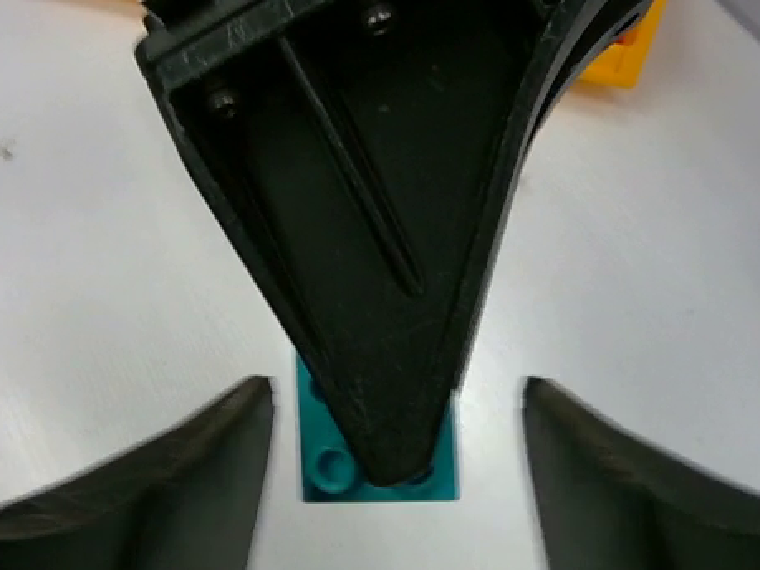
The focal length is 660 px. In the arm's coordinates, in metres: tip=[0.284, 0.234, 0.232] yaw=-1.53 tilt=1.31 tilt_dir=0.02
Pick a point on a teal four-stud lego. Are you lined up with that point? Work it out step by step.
Teal four-stud lego: pixel (331, 479)
Where the gripper would land if lowered straight down: (395, 390)
Gap right in the picture ~ -0.013 m
Gap up in the picture ~ -0.023 m
Picture right, in the arm's axes = (cos(yaw), sin(yaw)) = (cos(-1.53), sin(-1.53)) = (0.041, -0.999)
Picture up, in the arm's axes = (-sin(yaw), cos(yaw)) = (0.999, 0.041)
Move = gap right * picture right + gap up * picture up = -0.013 * (0.041, -0.999) + (-0.023) * (0.999, 0.041) = (-0.024, 0.012) m
New position = tip + move = (0.284, 0.234) + (-0.024, 0.012) = (0.260, 0.246) m
Distance to move = sqrt((-0.024)**2 + 0.012**2) = 0.027 m
Lined up (within 0.02 m)? 0.027 >= 0.02, so no
